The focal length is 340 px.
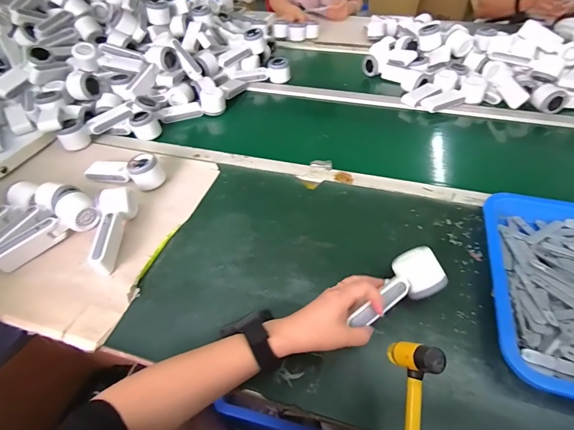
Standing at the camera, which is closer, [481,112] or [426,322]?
[426,322]

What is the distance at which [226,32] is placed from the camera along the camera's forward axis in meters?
1.038

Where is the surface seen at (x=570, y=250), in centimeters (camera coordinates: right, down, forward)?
(42.0, 5.3, 50.1)

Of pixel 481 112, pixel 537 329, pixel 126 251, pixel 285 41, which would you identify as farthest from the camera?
pixel 285 41

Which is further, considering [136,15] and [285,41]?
[285,41]

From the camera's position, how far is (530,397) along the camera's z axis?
0.394m

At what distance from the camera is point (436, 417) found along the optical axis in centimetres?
38.0

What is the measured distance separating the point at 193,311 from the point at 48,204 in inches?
13.66

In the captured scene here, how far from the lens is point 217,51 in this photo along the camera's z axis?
0.994 meters

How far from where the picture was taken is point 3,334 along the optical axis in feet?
2.301

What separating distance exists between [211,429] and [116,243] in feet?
1.342

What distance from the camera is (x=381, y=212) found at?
613 mm

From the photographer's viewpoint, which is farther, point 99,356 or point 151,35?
point 151,35

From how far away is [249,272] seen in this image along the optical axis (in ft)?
1.733

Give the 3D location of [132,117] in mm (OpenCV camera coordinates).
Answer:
(-361, -227, 790)

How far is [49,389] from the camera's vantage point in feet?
2.349

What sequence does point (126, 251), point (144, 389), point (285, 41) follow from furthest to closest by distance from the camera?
point (285, 41), point (126, 251), point (144, 389)

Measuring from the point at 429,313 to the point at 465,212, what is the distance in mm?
223

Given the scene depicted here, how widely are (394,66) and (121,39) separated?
77.7 centimetres

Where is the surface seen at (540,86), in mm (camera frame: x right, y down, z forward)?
(626, -316, 834)

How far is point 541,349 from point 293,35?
1184 millimetres

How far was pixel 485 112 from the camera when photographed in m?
0.832
